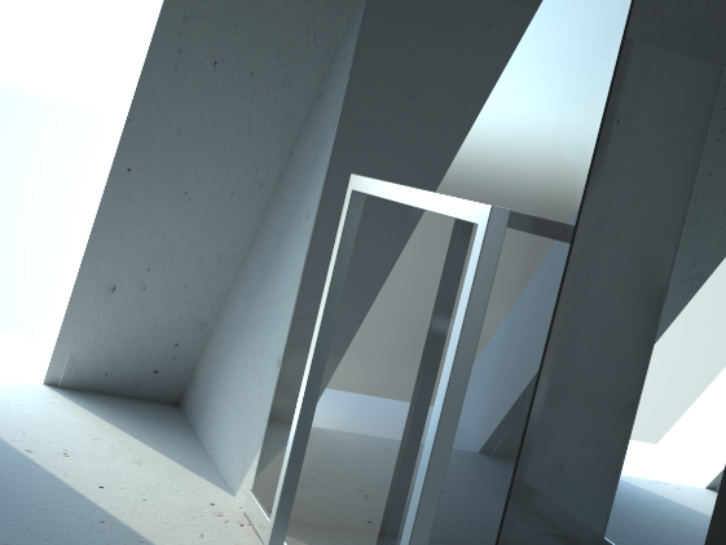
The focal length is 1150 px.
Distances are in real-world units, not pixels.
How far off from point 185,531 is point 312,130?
1.04 meters

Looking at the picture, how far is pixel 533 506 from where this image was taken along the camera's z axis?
305cm

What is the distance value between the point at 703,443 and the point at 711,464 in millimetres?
61

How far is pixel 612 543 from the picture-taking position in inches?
122

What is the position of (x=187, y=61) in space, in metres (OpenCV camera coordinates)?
(-0.44, -0.52, 2.83)

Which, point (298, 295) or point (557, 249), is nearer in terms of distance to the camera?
point (557, 249)

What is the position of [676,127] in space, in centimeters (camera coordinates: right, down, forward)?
(82, -38, 302)

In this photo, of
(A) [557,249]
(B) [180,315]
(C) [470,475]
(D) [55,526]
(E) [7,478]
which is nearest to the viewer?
(A) [557,249]

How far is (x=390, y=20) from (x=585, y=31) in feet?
2.96

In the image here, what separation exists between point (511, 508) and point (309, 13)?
1377 millimetres

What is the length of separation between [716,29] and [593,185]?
1.67 ft

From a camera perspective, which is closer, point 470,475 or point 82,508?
point 470,475

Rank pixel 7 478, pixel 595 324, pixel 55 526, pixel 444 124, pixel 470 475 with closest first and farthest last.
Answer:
pixel 470 475 < pixel 444 124 < pixel 55 526 < pixel 7 478 < pixel 595 324

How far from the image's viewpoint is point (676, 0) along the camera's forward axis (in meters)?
2.87

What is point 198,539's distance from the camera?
8.33ft

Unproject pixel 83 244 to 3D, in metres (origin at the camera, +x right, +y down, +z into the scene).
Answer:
(-0.80, -0.08, 3.30)

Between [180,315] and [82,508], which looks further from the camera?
[180,315]

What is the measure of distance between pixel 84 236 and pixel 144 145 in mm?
446

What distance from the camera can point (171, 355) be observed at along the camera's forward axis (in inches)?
141

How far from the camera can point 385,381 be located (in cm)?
213

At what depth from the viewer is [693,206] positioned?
3044 millimetres

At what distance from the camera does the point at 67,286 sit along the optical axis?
11.4 ft

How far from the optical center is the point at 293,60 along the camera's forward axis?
287cm
